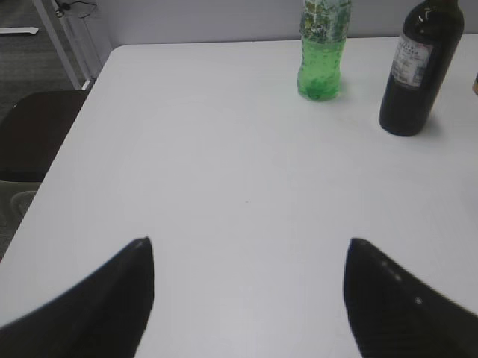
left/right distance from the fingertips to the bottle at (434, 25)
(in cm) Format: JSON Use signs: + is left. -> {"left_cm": -19.3}
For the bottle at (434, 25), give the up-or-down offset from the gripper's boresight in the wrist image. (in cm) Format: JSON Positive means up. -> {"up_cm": 7.7}
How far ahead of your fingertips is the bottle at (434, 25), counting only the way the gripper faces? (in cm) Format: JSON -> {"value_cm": 30.5}
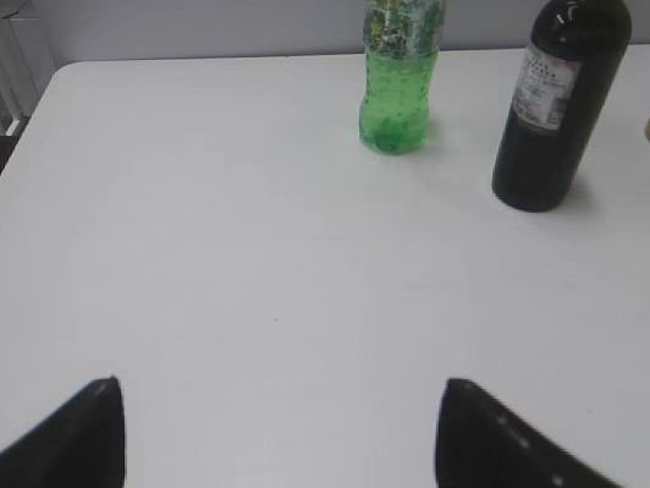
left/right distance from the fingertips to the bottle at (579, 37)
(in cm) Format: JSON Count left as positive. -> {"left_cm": -19.2}
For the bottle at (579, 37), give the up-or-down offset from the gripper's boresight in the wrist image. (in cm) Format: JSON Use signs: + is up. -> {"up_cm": 7.3}
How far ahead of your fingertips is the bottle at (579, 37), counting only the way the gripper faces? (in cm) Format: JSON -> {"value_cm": 30.5}
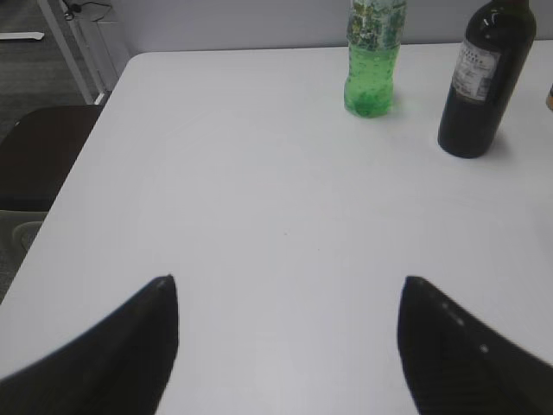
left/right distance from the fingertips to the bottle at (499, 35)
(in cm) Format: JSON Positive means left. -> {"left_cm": -19.2}
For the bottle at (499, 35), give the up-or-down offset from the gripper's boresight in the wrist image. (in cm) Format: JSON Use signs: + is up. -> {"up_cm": 7.3}
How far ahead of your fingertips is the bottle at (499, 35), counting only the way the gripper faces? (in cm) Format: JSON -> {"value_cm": 30.6}
